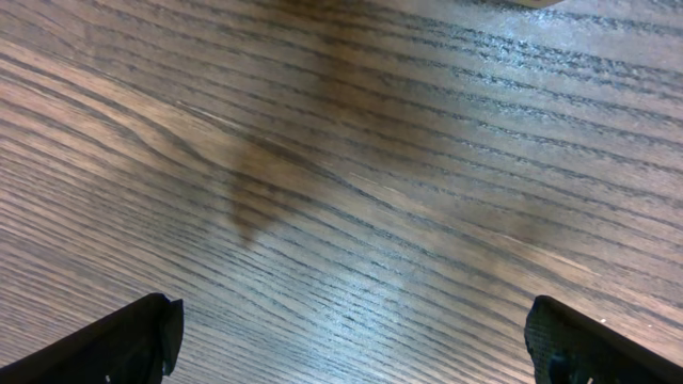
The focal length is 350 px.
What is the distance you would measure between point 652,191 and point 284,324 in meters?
0.127

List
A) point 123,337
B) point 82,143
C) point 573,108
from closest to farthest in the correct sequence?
point 123,337
point 573,108
point 82,143

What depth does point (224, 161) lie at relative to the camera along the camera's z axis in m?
0.112

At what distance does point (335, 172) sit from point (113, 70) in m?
0.075

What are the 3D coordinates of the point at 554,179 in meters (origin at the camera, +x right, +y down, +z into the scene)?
(0.063, -0.004, 0.102)

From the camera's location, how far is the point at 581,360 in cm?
7.3

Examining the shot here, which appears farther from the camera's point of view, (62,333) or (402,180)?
(62,333)

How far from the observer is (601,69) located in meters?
0.091

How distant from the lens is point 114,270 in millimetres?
132

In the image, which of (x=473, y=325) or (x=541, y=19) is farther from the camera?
(x=473, y=325)

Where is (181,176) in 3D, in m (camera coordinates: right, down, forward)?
(-0.054, -0.005, 0.115)

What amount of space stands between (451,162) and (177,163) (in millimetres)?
88

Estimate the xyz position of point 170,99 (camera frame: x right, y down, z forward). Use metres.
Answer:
(-0.054, -0.029, 0.107)

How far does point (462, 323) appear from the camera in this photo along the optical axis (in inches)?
4.82

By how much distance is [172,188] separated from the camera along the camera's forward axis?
11.7 centimetres

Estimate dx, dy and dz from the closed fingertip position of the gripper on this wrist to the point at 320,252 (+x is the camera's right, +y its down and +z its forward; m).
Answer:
(-0.007, -0.013, 0.024)

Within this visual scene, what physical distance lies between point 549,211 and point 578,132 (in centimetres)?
2.5

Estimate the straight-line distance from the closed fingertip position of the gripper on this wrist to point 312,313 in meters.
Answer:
0.036

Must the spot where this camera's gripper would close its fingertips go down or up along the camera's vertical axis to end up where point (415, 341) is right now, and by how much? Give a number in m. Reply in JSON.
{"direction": "down", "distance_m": 0.021}

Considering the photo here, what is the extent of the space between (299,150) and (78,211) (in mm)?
87

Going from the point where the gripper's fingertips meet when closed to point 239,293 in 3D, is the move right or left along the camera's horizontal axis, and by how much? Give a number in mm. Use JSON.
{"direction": "left", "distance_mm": 37}

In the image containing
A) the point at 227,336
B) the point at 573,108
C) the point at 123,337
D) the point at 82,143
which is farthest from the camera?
the point at 227,336

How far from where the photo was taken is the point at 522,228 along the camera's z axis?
0.108 m

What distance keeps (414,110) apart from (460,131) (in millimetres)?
15

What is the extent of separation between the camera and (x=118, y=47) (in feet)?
0.339

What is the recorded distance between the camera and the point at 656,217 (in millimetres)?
102

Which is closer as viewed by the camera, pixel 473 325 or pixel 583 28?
pixel 583 28
